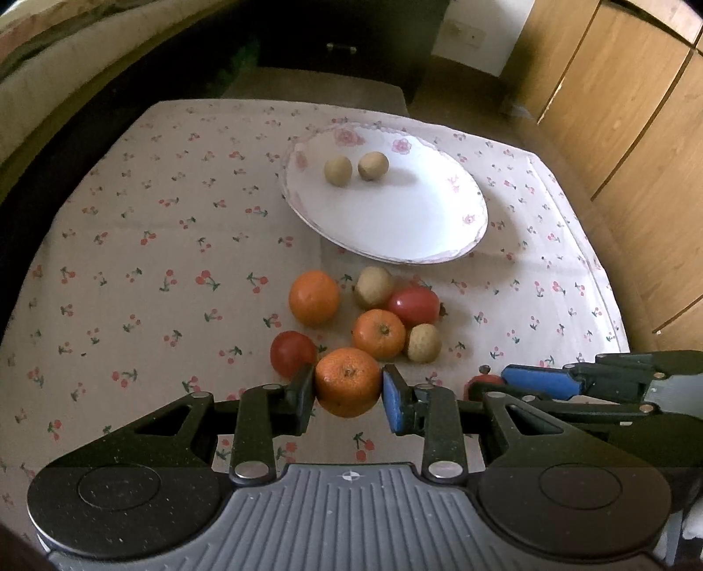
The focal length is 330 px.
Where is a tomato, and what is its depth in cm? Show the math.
Location: (294, 349)
Opposite edges: (271, 363), (311, 340)
Size in pixels = sqrt((311 - 271)^2 + (363 - 340)^2) = 46 px
Physical size: about 2.8 cm
Depth = focal length * physical size / size in pixels = 330 * 2.8 / 46 = 20.1 cm
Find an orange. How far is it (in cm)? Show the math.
Location: (347, 375)
Opposite edges: (348, 347), (348, 417)
Size in pixels = 417 - 347 = 70 px
Physical size: about 3.2 cm
Depth = focal length * physical size / size in pixels = 330 * 3.2 / 70 = 15.1 cm
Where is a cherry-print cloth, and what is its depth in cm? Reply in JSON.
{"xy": [162, 274], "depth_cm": 21.4}
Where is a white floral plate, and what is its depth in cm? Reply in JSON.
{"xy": [425, 213], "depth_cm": 29.3}
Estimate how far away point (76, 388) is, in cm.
15.5
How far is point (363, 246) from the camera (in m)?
0.25
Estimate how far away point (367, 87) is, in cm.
46.2
